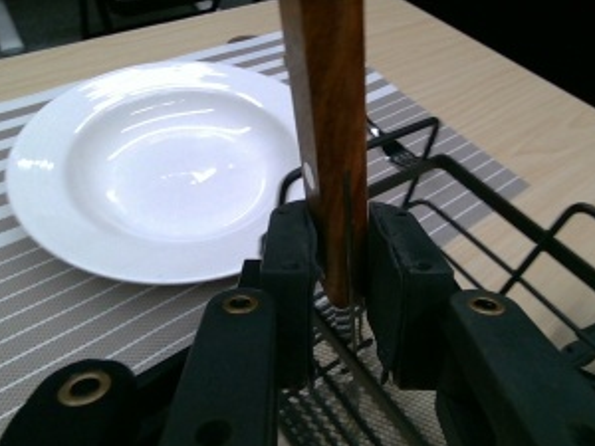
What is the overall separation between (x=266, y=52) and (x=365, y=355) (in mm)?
324

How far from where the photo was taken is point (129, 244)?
9.56 inches

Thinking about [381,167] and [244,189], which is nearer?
[244,189]

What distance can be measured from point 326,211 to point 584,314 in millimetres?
258

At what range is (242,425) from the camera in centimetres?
4.9

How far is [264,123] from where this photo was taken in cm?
32.7

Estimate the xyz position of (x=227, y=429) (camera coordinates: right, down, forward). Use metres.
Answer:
(-0.008, 0.024, 0.050)

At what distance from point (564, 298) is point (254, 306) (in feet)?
0.902

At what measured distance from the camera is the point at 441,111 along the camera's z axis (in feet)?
1.299

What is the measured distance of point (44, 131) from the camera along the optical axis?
0.926 ft

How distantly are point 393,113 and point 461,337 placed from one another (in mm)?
346

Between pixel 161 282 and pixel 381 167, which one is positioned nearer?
pixel 161 282

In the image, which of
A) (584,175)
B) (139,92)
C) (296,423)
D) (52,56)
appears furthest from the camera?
(52,56)

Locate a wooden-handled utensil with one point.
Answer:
(326, 108)

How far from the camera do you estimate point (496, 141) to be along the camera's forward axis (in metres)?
0.376

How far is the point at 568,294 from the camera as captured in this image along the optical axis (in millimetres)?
278

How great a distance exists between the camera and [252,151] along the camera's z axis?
324mm

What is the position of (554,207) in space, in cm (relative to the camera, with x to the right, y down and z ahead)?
(19.9, -1.2, 32.8)
